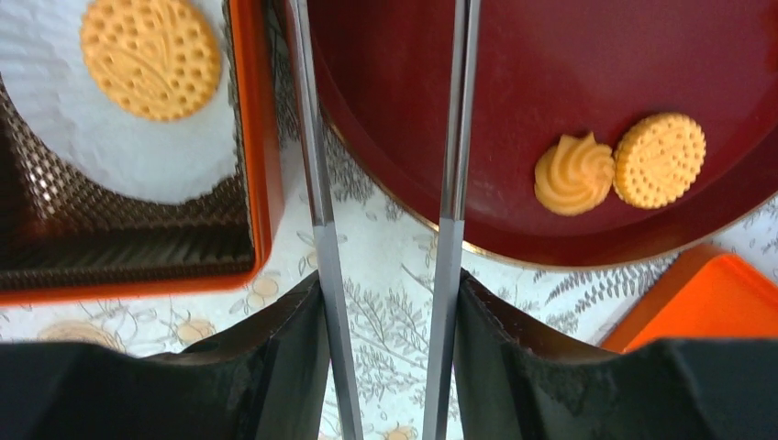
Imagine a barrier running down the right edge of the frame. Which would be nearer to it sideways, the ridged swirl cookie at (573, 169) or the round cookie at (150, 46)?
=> the ridged swirl cookie
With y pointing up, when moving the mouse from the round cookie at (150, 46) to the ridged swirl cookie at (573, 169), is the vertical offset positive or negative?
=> negative
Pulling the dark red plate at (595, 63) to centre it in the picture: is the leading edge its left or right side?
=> left
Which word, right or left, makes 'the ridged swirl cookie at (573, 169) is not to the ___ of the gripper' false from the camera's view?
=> right
